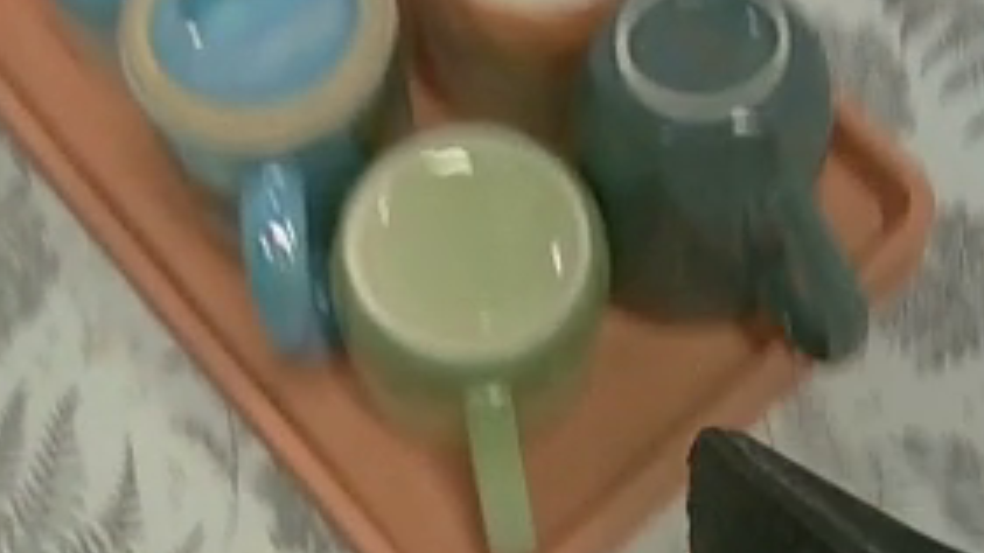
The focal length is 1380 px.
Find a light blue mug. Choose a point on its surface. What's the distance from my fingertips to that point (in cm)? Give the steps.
Where the fingertips would meet: pixel (296, 462), depth ≈ 14.9 cm
Light blue mug: pixel (264, 33), depth ≈ 40.4 cm
Forward = object depth - fingertip depth = 40.4 - 14.9 = 25.5 cm
Right of the fingertips ≈ -1.2 cm
Down from the fingertips ≈ -9.3 cm
Total distance = sqrt(forward^2 + right^2 + down^2) = sqrt(25.5^2 + (-1.2)^2 + (-9.3)^2) = 27.2 cm
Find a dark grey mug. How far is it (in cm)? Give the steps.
Pixel: (709, 103)
Opposite edges: (594, 188), (825, 152)
Span in the image = sqrt((825 - 594)^2 + (188 - 152)^2) = 234 px
Real span ≈ 6.5 cm
Depth = focal length * real span / span in the image = 1380 * 6.5 / 234 = 38.3 cm
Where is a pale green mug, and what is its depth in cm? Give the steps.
Pixel: (467, 253)
Opposite edges: (333, 298), (583, 367)
Span in the image = sqrt((583 - 333)^2 + (367 - 298)^2) = 259 px
Real span ≈ 7.7 cm
Depth = focal length * real span / span in the image = 1380 * 7.7 / 259 = 41.0 cm
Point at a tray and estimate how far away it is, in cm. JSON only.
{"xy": [607, 463], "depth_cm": 46.1}
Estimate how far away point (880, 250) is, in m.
0.452
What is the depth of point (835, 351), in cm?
41.6
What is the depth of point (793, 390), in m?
0.476
